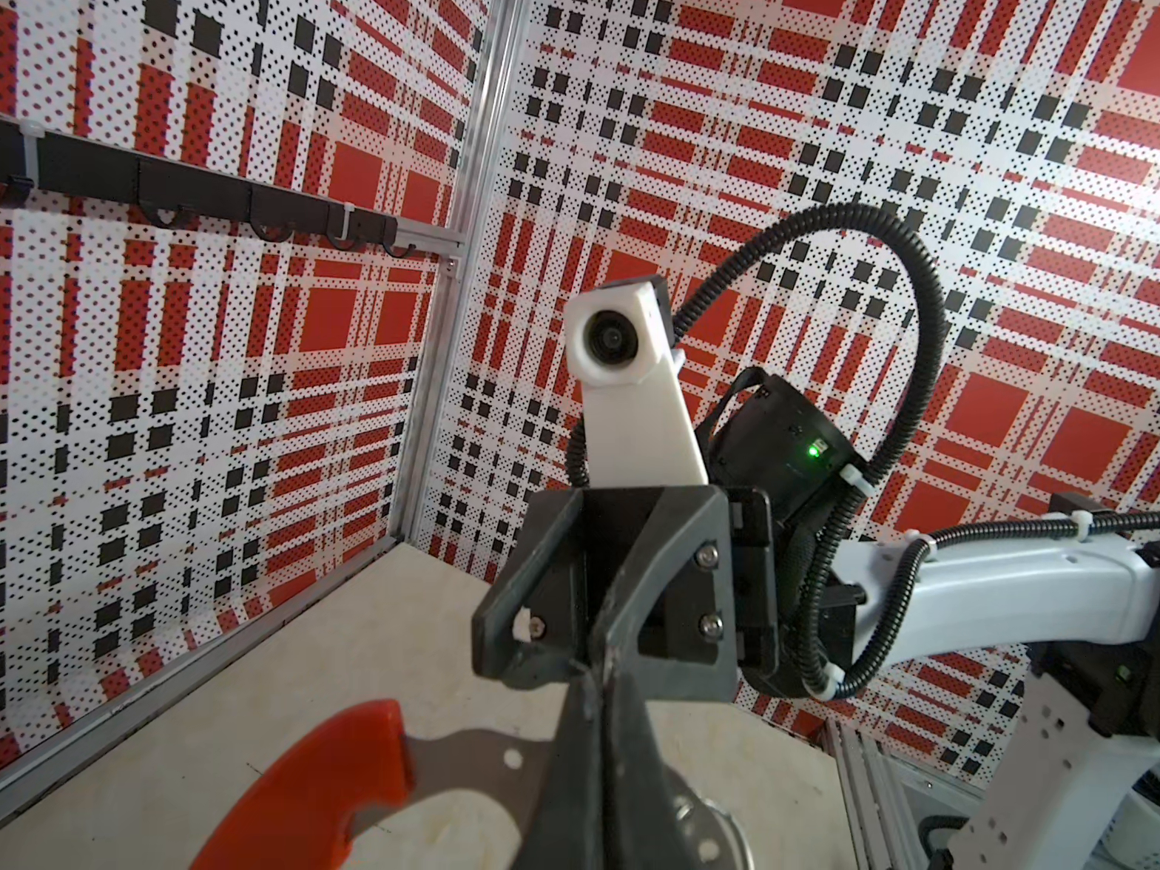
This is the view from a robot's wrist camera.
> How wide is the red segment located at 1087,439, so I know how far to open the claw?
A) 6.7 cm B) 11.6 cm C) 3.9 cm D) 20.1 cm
A
